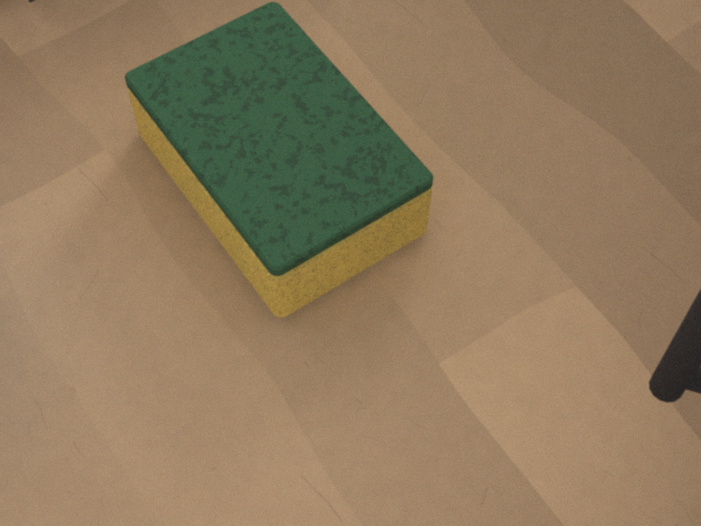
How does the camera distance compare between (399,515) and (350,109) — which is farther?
(350,109)

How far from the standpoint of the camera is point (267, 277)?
0.397 metres

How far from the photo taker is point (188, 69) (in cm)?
43.4

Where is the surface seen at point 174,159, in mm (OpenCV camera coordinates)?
(-69, -40, 430)

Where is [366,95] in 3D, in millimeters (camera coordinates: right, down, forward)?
(7, -73, 476)

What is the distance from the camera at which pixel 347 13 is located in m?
0.501

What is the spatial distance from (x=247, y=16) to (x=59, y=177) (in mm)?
102

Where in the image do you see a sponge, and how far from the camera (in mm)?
(280, 156), 412 mm

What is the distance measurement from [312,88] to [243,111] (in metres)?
0.029

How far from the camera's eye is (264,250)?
39.0 cm

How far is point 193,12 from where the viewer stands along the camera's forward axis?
1.644ft

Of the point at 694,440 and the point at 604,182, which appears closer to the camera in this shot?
the point at 694,440

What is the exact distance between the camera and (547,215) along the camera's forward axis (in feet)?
1.458

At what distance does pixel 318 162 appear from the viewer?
0.411m

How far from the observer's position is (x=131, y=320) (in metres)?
0.418

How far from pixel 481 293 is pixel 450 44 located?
0.421ft

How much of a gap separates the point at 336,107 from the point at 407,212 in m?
0.050

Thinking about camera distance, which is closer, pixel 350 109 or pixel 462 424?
pixel 462 424
